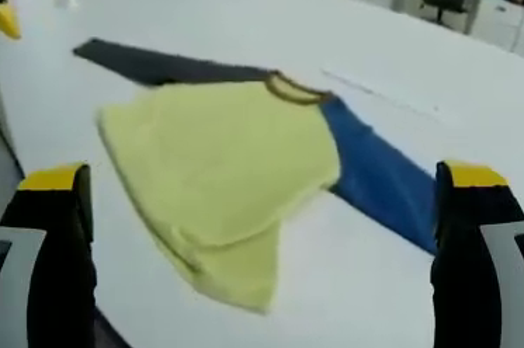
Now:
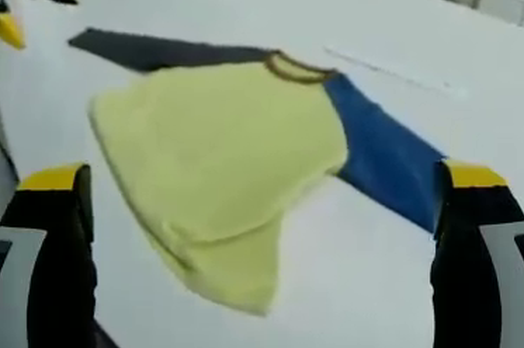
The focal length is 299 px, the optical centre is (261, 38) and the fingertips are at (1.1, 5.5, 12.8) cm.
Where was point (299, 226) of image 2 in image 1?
[295, 235]
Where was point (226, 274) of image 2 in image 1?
[231, 276]
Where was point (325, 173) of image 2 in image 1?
[319, 187]
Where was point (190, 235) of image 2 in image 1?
[198, 240]
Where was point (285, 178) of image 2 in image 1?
[283, 192]
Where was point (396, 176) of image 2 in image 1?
[387, 193]
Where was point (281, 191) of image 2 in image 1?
[279, 203]
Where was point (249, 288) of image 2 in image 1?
[251, 288]
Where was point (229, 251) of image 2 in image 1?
[234, 256]
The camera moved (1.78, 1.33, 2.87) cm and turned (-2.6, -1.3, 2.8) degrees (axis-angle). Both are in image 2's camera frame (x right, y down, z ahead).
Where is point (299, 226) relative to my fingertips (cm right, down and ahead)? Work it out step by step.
In image 1: (295, 235)
Lens distortion: too large to triangulate
Depth: about 26.4 cm
Right of the camera: about 3.9 cm
Down from the camera: about 19.5 cm
From the fingertips = (right, down, depth) - fingertips = (3.9, 19.5, 26.4) - (1.1, 5.5, 12.8) = (2.8, 14.0, 13.6) cm
Would the fingertips close on that exact spot? no
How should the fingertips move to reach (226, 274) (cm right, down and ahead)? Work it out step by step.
In image 1: (231, 276)
Lens distortion: too large to triangulate
Depth: about 20.5 cm
Right of the camera: about -3.1 cm
Down from the camera: about 21.2 cm
From the fingertips = (right, down, depth) - fingertips = (-3.1, 21.2, 20.5) - (1.1, 5.5, 12.8) = (-4.2, 15.7, 7.7) cm
Would the fingertips close on that exact spot? no
